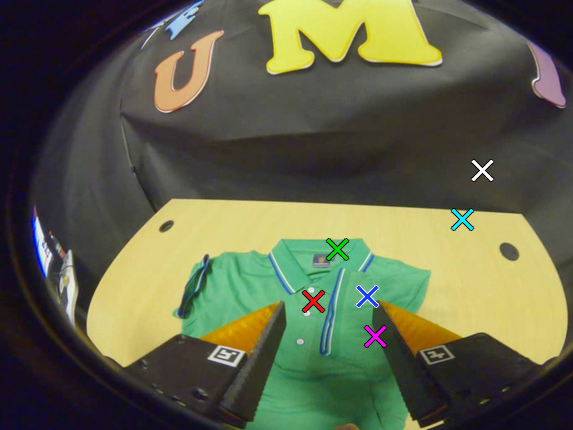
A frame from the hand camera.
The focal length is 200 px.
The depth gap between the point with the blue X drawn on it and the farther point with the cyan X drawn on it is 0.07m.
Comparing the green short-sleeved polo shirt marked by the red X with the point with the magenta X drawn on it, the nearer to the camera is the point with the magenta X drawn on it.
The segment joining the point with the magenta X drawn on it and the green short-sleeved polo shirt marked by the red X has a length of 0.10m.
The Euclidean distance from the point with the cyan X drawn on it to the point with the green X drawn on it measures 0.29m.
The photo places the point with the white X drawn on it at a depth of 0.25m.
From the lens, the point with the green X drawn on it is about 0.32m away.
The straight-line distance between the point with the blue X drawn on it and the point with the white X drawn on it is 0.38m.
